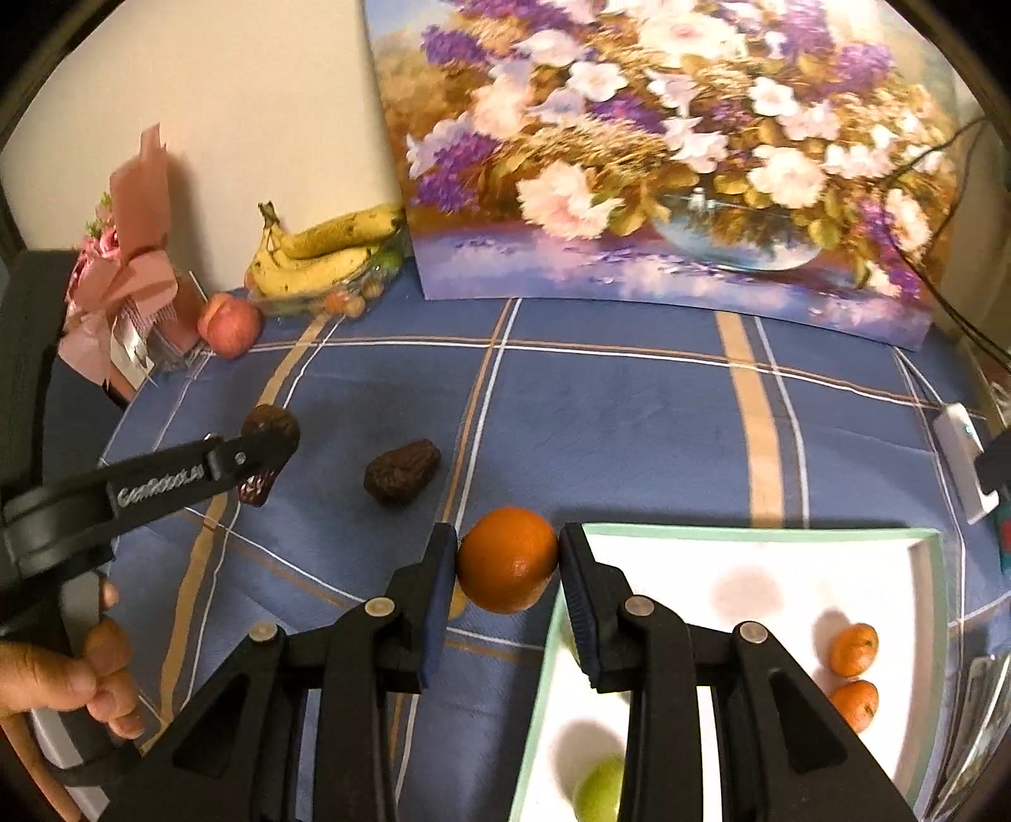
What are the coordinates, in centimeters, of the flower painting in a camera-centered frame with axes x right, y down, z forward?
(19.2, -22.4, 20.7)
